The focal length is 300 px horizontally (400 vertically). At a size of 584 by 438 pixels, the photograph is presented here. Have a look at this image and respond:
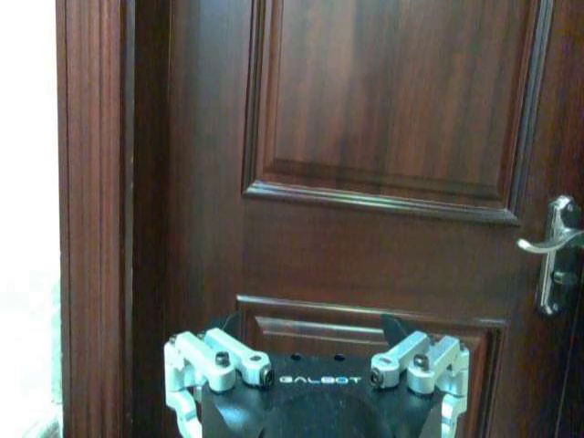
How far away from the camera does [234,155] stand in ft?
1.434

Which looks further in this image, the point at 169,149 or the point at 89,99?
the point at 169,149

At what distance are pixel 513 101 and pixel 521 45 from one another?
0.062 metres

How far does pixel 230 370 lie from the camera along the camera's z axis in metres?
0.127

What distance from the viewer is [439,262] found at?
1.522 ft

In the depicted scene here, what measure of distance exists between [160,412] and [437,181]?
0.501 metres

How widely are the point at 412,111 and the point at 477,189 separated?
0.138 metres

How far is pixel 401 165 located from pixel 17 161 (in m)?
0.495

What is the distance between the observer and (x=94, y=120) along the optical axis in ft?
1.059

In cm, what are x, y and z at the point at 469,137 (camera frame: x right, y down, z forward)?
(26.4, -9.8, 45.0)

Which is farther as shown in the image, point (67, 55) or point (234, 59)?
point (234, 59)

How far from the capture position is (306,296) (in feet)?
1.514

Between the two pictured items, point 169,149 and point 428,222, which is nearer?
point 169,149

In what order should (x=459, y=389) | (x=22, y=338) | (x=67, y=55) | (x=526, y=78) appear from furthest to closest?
(x=526, y=78)
(x=22, y=338)
(x=67, y=55)
(x=459, y=389)

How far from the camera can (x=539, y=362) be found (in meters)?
0.487

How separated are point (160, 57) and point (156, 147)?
0.088 meters

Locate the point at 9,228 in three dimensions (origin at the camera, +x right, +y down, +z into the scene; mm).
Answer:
(-336, 5, 345)

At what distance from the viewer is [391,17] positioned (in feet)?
1.409

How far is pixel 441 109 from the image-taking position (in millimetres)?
445

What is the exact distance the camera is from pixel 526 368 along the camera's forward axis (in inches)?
19.17

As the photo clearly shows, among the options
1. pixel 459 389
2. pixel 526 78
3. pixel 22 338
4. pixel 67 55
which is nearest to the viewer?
pixel 459 389

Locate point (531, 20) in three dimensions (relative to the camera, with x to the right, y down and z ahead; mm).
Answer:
(349, -225, 437)

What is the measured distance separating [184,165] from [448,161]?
0.397m
